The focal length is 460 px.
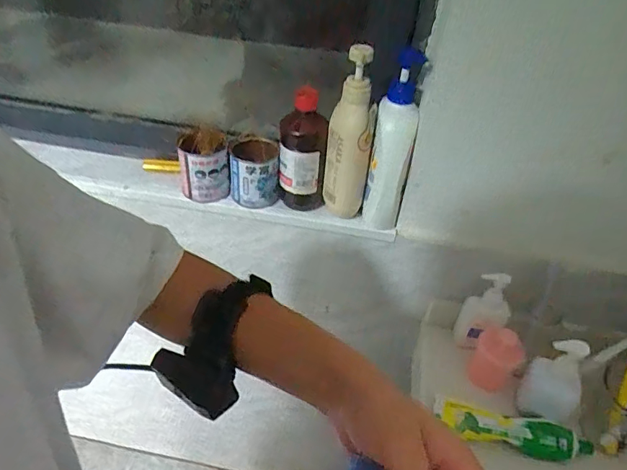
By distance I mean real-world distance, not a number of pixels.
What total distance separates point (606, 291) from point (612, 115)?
0.27 meters

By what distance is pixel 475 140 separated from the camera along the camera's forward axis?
580 millimetres

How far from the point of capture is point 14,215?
24.3 cm

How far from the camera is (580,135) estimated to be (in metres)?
0.57

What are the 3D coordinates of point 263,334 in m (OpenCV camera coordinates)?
(-0.038, 0.075, 0.347)

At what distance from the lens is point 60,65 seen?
1485 mm

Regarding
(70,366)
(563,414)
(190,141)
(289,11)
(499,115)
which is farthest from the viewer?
(289,11)

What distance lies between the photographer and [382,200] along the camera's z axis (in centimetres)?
67.1

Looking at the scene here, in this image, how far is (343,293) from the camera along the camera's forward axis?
0.75m

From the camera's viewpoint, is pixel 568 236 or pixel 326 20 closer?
pixel 568 236

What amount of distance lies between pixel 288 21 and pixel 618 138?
74.1 centimetres

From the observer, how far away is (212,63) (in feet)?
4.23

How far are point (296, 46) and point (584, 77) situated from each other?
72.4 centimetres

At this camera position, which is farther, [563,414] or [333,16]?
[333,16]

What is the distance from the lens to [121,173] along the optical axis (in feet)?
2.53

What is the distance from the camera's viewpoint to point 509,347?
2.102 ft

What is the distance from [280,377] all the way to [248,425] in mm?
781

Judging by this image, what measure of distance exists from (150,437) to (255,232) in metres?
0.79

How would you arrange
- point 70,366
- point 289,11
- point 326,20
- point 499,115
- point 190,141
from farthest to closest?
point 289,11 → point 326,20 → point 190,141 → point 499,115 → point 70,366

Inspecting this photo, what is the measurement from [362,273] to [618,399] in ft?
1.24

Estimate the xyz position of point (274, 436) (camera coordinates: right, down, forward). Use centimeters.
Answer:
(-8.8, 46.0, 104.5)

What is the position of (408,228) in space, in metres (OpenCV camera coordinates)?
(0.140, -0.009, 0.670)
